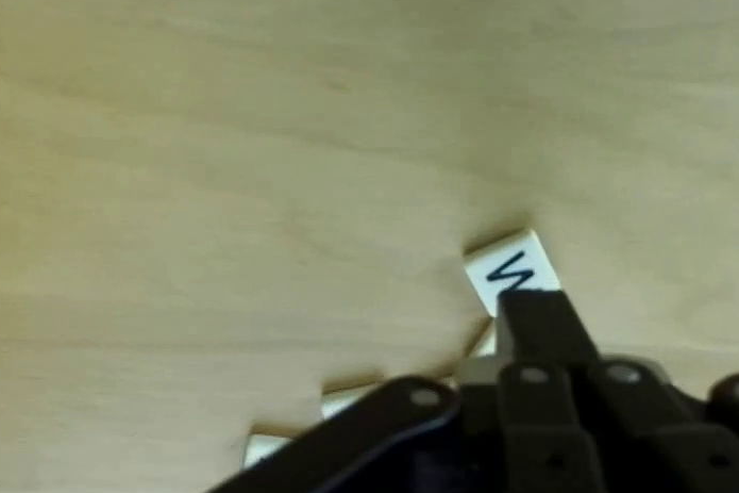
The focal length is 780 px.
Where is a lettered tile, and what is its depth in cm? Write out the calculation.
Pixel: (507, 265)
Edge pixels: (475, 288), (546, 258)
Size in the image = sqrt((546 - 475)^2 + (288 - 258)^2) = 77 px
True size ≈ 1.9 cm
Depth = focal length * true size / size in the image = 780 * 1.9 / 77 = 19.2 cm
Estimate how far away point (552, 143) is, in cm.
17.5
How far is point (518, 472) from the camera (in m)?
0.096
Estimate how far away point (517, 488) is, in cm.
9.2
